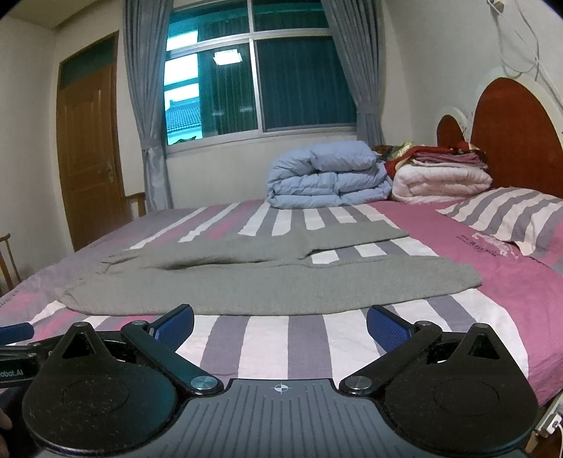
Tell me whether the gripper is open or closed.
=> It is open.
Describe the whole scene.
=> A bedroom is seen from a bed covered with a striped sheet, with a grey piece of clothing or cloth spread across it. Folded bedding and a pillow lie farther back and to the right, near a wooden headboard. A large window with curtains and a wooden door are in the background.
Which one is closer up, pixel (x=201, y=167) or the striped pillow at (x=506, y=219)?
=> striped pillow at (x=506, y=219)
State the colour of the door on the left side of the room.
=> The door is brown.
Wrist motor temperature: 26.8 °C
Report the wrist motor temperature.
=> 26.8 °C
